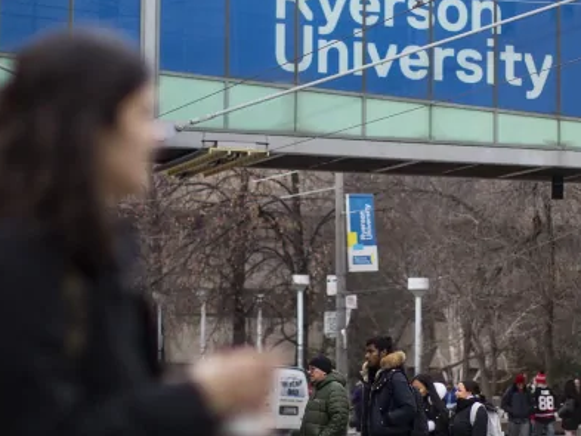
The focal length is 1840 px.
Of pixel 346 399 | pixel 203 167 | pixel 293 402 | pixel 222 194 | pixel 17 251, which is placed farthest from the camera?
pixel 222 194

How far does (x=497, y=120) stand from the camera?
32233 mm

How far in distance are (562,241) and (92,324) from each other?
52884mm

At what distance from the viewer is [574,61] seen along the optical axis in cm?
3282

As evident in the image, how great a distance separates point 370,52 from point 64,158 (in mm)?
29258

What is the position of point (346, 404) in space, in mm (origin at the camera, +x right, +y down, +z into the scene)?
(473, 1571, 15510)

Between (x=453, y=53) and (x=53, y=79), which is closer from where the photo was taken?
(x=53, y=79)

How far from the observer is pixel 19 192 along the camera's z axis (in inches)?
103

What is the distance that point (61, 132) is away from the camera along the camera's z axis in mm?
2633

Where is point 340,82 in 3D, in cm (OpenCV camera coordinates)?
(85, -231, 3128)

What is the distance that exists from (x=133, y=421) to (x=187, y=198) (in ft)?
164

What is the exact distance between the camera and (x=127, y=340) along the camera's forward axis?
8.87ft

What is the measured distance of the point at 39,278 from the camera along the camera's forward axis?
2.55 metres

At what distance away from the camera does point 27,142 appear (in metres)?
2.63

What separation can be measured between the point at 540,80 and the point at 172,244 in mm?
20752

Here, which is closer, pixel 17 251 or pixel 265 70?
pixel 17 251

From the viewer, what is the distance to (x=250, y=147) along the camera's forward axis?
30189mm

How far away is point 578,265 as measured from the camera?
55023 mm

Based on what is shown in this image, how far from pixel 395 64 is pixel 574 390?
9.55m

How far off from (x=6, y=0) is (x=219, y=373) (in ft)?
90.8

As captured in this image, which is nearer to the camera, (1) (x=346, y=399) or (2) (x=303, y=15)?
(1) (x=346, y=399)

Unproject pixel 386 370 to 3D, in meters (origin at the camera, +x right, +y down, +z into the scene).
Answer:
(0.83, 1.32, 15.89)

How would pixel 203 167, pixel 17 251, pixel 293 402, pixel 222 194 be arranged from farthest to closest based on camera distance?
pixel 222 194, pixel 293 402, pixel 203 167, pixel 17 251
